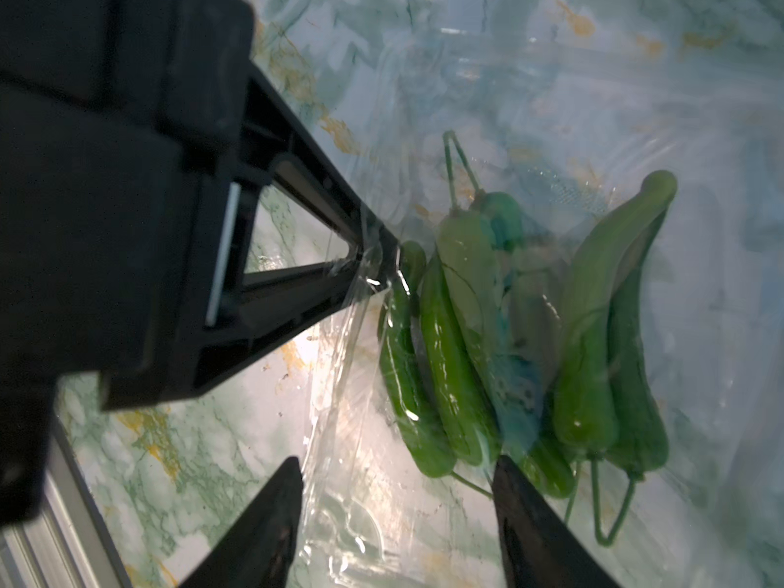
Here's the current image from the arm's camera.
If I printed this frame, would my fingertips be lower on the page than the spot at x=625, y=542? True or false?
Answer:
False.
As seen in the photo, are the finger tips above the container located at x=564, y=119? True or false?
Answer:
False.
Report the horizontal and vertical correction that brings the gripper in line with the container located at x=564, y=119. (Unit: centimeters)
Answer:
right 8.1 and up 8.5
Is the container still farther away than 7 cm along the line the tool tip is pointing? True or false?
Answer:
True.
